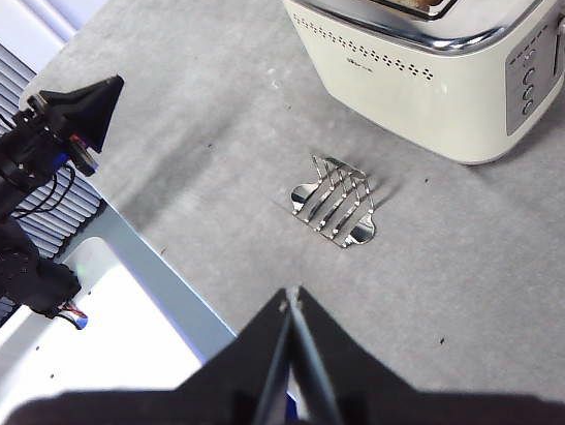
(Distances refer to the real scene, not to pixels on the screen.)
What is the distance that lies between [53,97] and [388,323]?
1.336ft

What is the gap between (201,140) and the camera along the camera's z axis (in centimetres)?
64.7

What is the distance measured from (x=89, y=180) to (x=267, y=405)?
26.97 inches

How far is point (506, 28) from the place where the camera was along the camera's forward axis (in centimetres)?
31.9

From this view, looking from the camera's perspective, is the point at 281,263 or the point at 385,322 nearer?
the point at 385,322

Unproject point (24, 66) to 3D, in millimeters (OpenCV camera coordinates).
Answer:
(-749, -424, 1372)

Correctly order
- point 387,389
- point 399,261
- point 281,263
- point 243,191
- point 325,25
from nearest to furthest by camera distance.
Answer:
point 387,389, point 325,25, point 399,261, point 281,263, point 243,191

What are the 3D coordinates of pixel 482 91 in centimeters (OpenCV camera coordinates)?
(15.6, -9.4, 36.1)

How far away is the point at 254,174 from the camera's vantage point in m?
0.58

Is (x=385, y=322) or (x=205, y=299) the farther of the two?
(x=205, y=299)

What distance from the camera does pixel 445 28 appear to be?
1.090 feet

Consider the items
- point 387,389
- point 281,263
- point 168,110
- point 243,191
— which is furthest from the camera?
point 168,110

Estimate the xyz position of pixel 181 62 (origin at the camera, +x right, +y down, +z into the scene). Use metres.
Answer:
(-0.160, -0.238, 0.743)

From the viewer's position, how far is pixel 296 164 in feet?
1.85

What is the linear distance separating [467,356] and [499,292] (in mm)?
64

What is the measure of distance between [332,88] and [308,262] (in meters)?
0.20

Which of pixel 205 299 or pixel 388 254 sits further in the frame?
pixel 205 299

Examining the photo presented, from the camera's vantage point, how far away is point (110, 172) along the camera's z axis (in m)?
0.69

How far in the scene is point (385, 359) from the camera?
1.396ft

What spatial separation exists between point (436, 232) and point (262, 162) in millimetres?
233

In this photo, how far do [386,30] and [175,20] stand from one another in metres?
0.55

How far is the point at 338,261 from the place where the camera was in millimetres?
486

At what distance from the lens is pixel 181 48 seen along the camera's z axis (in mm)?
760
